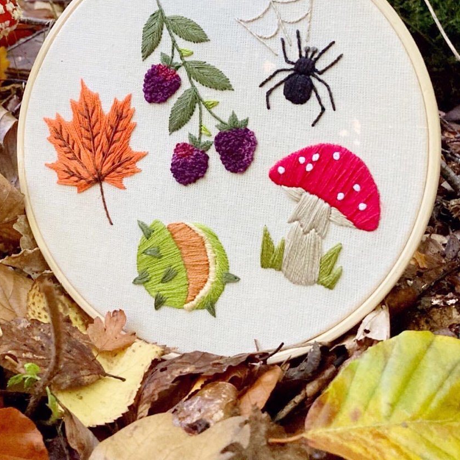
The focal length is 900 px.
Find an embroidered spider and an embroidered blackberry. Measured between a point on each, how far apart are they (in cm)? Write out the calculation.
Embroidered spider: pixel (303, 77), depth ≈ 33.9 cm
Embroidered blackberry: pixel (235, 148), depth ≈ 34.5 cm
Offset in the image plane ≈ 3.7 cm
Depth offset = 34.5 − 33.9 = 0.6 cm
Straight-line distance = √(offset in the image plane² + depth offset²) = √(3.7² + 0.6²) = 3.7 cm
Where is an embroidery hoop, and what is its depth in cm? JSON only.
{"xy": [393, 24], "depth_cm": 32.7}
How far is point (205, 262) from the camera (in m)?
0.345
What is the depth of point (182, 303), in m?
0.344
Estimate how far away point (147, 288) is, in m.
0.350
